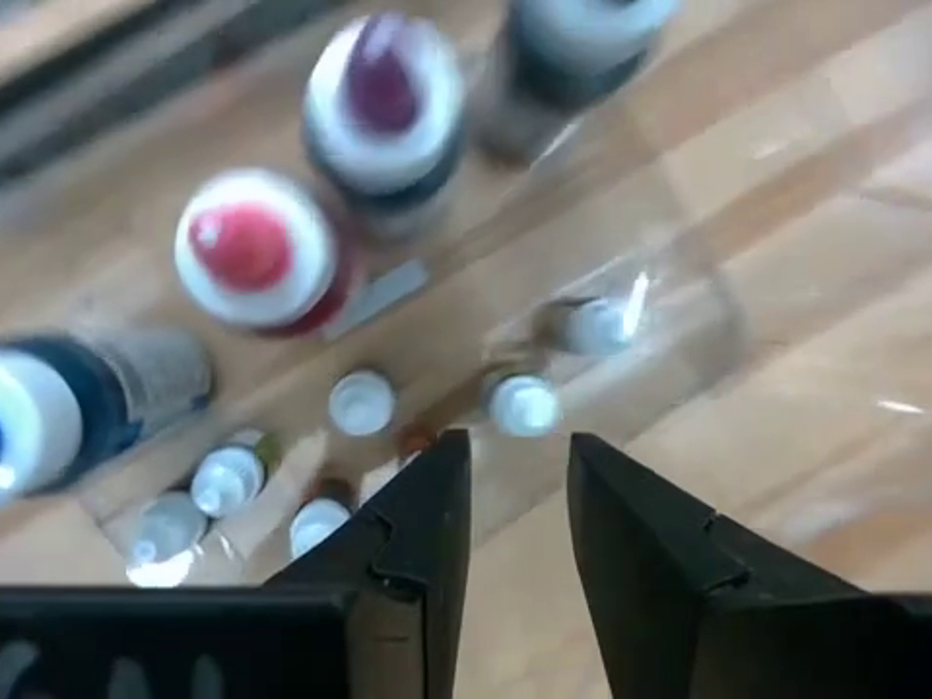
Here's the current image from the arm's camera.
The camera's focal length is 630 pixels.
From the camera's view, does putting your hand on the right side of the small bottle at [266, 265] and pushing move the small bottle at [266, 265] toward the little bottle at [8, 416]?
yes
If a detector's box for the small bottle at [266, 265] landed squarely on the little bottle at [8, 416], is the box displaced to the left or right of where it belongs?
left
